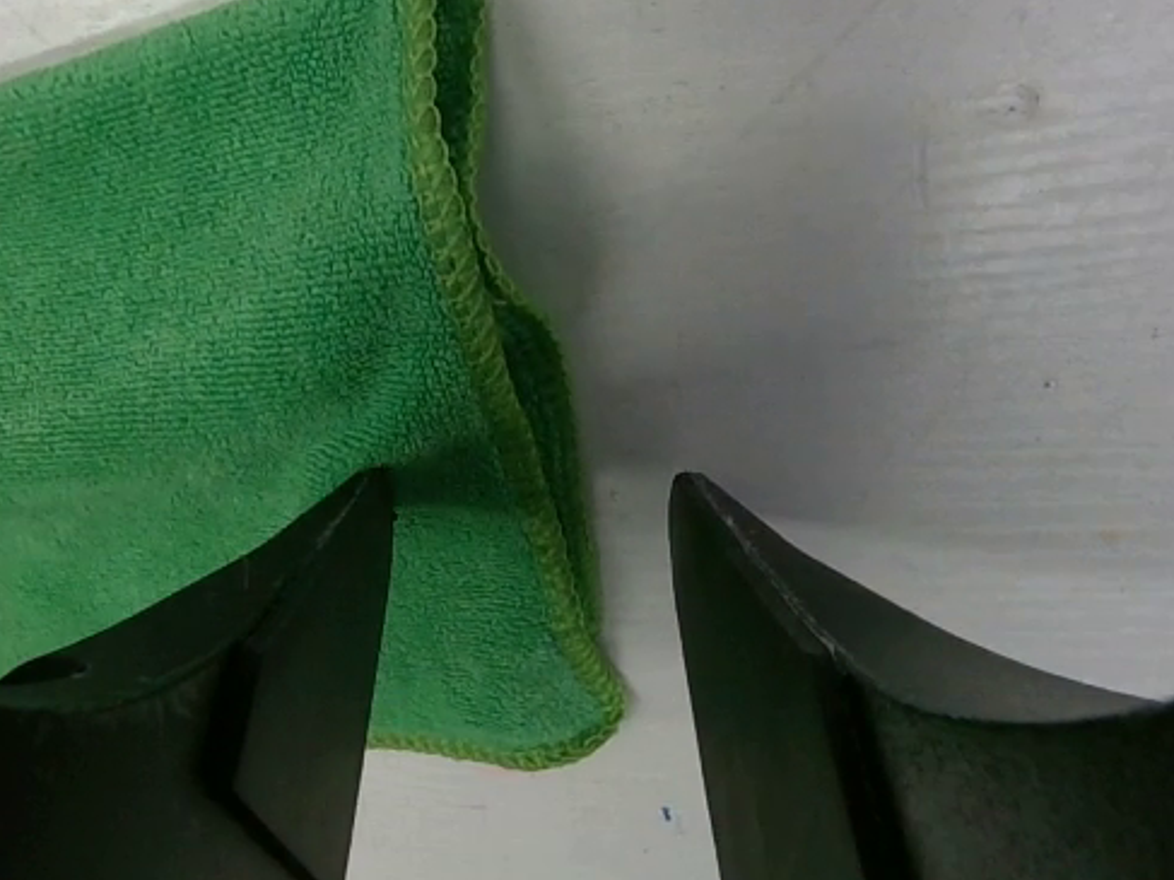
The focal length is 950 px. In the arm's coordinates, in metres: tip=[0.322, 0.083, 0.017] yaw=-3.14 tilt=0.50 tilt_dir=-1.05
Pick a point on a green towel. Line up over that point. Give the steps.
Green towel: pixel (87, 317)
Where the gripper would land: (529, 494)
Offset right in the picture ≈ -0.077 m
Offset up in the picture ≈ 0.022 m
Picture right, in the arm's axes = (cos(yaw), sin(yaw)) = (cos(-3.14), sin(-3.14)) = (-1.000, -0.002)
Picture up, in the arm's axes = (-sin(yaw), cos(yaw)) = (0.002, -1.000)
Move = offset right × picture right + offset up × picture up = -0.077 × (-1.000, -0.002) + 0.022 × (0.002, -1.000) = (0.077, -0.022) m
Target = tip + move = (0.322, 0.083) + (0.077, -0.022) = (0.399, 0.061) m
Distance to move = √(0.077² + (-0.022)²) = 0.080 m
Lined up to begin with (within 0.02 m)? 0.080 ≥ 0.02, so no
